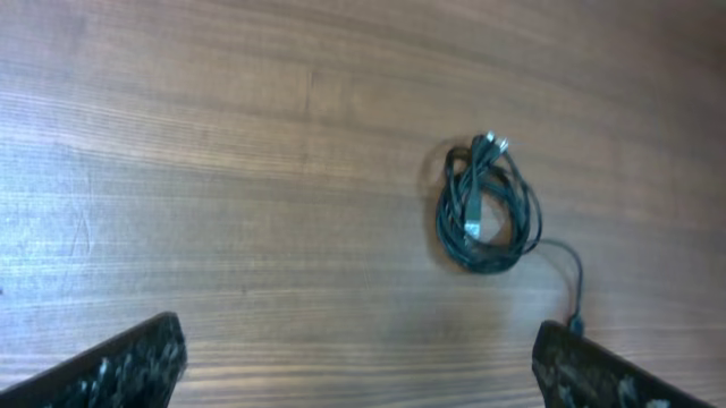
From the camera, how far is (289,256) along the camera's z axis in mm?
272

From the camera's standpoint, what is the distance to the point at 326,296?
10.82 inches

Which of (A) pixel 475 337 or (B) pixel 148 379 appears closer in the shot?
(B) pixel 148 379

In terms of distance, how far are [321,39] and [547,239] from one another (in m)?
0.289

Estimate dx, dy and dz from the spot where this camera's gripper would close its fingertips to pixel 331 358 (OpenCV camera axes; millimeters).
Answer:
(-23, 78, 172)

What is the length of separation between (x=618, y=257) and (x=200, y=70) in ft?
1.484

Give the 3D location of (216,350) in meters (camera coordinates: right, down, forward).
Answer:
(-0.098, 0.096, 0.241)

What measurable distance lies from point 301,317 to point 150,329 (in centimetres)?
19.2

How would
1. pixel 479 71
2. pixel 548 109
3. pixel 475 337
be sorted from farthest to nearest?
1. pixel 548 109
2. pixel 479 71
3. pixel 475 337

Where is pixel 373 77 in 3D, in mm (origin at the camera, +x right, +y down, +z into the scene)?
(9, -116, 335)

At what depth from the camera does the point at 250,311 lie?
25.4cm

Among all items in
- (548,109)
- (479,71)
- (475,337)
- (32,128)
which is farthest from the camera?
(548,109)

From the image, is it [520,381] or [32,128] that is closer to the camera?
[32,128]

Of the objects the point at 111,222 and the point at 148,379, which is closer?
the point at 148,379

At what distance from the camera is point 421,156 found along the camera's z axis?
0.334m

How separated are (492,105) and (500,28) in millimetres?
104

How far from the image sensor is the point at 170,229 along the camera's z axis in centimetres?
24.7

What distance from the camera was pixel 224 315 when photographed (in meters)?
0.247

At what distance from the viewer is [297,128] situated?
29.7 centimetres

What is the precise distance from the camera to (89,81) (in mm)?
249

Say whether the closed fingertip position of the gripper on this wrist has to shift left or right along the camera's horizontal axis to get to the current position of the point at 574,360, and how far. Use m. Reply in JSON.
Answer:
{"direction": "right", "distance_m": 0.046}

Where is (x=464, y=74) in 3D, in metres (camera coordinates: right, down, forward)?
(0.103, -0.134, 0.377)

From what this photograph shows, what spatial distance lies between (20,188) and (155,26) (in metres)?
0.145

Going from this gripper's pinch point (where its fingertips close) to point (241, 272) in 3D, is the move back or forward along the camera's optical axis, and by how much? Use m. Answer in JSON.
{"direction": "forward", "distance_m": 0.162}

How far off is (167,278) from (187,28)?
0.190 m

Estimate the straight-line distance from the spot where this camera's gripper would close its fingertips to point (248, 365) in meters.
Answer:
0.185

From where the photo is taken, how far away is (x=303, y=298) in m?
0.269
